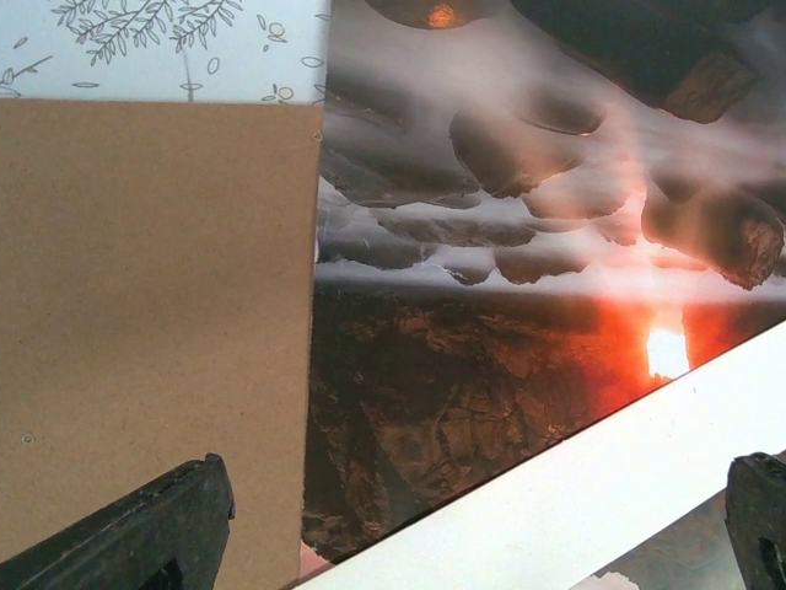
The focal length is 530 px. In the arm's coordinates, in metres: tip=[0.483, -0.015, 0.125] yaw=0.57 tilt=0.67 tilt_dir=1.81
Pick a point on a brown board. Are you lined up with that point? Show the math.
Brown board: at (150, 264)
Going straight down, the gripper lands at: (405, 439)
Offset right in the picture ≈ -0.093 m
Offset up in the picture ≈ 0.063 m
Picture right, in the arm's axes = (cos(yaw), sin(yaw)) = (cos(0.57), sin(0.57)) = (0.842, 0.540)
Picture up, in the arm's axes = (-sin(yaw), cos(yaw)) = (-0.540, 0.842)
Move = offset right × picture right + offset up × picture up = -0.093 × (0.842, 0.540) + 0.063 × (-0.540, 0.842) = (-0.112, 0.003) m
Target = tip + move = (0.483, -0.015) + (-0.112, 0.003) = (0.371, -0.012) m
Length of the move = √((-0.112)² + 0.003²) = 0.112 m
Lined up (within 0.02 m)? 0.112 ≥ 0.02, so no
